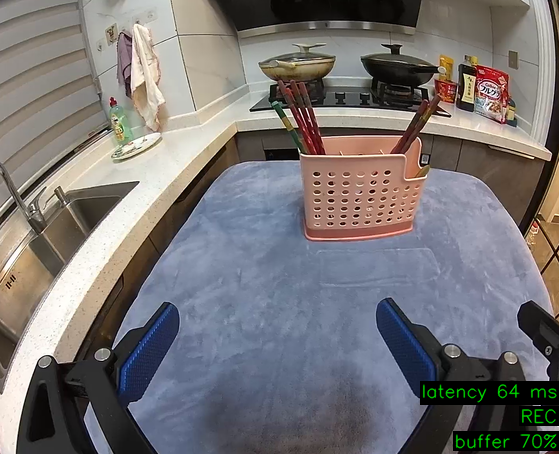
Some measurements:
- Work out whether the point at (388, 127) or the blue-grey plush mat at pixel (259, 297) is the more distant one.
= point at (388, 127)
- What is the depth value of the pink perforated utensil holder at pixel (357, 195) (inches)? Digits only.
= 12.3
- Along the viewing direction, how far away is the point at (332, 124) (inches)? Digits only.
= 27.5
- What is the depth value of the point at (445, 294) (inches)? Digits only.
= 10.5
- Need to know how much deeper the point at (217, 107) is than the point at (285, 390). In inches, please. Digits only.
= 26.0
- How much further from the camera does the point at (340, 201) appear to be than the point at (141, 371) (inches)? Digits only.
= 10.0
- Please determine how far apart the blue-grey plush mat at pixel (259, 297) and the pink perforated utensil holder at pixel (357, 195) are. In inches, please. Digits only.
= 7.4
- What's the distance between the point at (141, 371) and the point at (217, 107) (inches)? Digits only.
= 39.0
